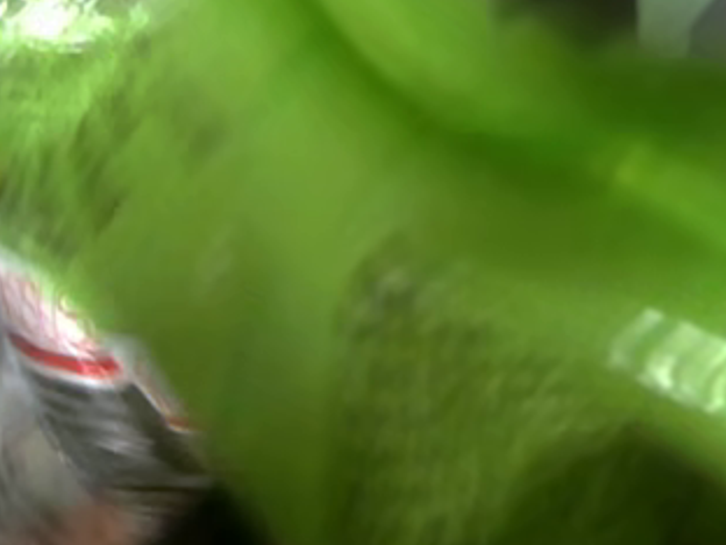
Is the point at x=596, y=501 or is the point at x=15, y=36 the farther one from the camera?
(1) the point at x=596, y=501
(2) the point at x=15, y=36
2
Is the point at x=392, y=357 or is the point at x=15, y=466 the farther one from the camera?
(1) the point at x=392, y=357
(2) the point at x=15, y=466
2
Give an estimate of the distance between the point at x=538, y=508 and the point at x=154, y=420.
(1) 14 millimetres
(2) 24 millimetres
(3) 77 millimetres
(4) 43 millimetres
4
